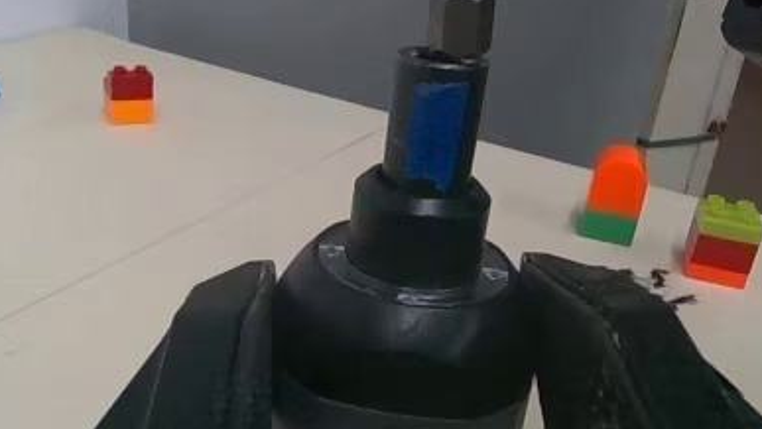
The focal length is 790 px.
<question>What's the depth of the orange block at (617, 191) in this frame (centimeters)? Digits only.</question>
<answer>46.5</answer>
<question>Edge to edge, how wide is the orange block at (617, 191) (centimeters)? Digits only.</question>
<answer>3.1</answer>
